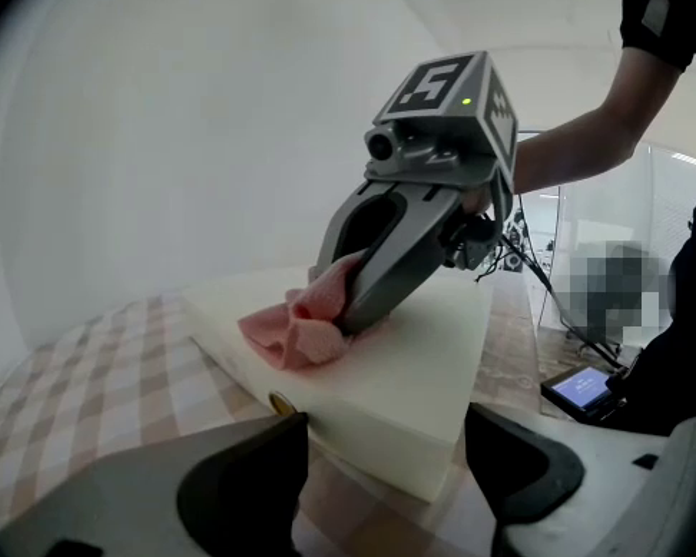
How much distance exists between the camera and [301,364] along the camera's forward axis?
0.10m

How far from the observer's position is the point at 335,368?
113 millimetres

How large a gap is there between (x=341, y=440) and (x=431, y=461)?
0.149 ft

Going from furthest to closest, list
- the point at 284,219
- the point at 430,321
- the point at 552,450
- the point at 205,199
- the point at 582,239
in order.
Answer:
the point at 582,239 → the point at 284,219 → the point at 205,199 → the point at 430,321 → the point at 552,450

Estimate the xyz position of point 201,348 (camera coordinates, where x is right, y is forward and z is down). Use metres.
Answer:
(-0.180, 0.236, 0.079)

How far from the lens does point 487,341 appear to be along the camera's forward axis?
222mm

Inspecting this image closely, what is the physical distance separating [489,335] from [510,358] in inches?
2.31

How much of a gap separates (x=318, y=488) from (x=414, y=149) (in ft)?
0.67

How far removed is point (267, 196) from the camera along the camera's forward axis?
1.960ft

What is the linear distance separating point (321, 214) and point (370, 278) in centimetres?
66.7

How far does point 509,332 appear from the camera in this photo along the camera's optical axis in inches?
9.31

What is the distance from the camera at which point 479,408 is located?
0.07m

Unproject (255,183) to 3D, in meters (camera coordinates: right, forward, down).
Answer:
(-0.256, 0.569, -0.258)

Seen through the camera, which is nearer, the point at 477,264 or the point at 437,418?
the point at 437,418

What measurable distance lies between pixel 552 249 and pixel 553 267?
261mm

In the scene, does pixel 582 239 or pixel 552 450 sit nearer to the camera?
pixel 552 450

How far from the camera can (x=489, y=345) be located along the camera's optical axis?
0.697ft

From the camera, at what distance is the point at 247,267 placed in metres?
0.59

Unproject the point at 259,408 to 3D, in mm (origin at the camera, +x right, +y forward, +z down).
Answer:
(-69, 142, 94)

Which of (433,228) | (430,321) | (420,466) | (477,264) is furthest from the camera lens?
(477,264)

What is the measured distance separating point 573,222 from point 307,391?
3030 millimetres

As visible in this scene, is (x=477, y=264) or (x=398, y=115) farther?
(x=477, y=264)

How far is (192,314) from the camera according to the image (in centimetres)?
17.2
